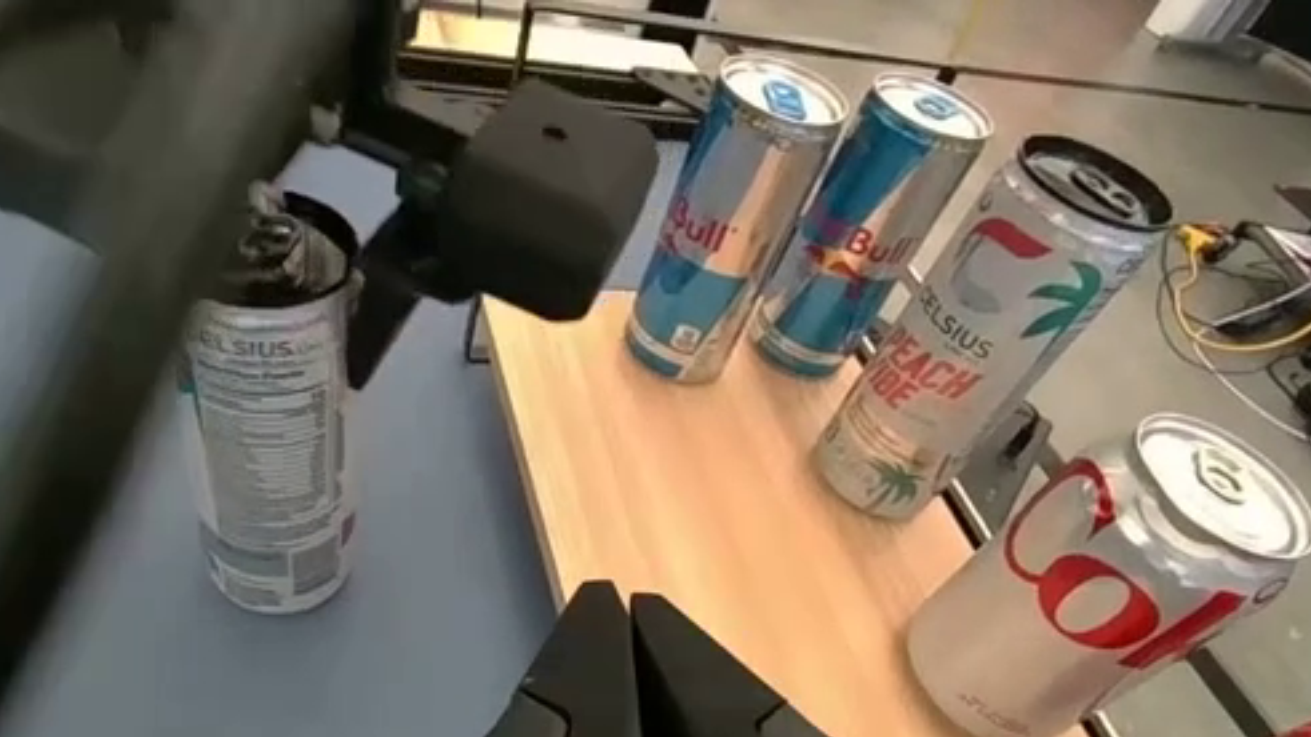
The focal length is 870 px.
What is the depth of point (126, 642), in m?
0.326
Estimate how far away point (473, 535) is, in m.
0.394
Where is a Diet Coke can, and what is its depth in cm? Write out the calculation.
Pixel: (1098, 588)
Endpoints: (1045, 486), (1161, 668)
Apparent size = √((1161 − 1045)² + (668 − 486)²) = 216 px
Real size ≈ 6.4 cm
Distance = focal length × real size / apparent size = 870 × 6.4 / 216 = 25.8 cm
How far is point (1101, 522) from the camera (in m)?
0.252
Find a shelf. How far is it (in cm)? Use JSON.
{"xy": [756, 535], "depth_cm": 37.0}
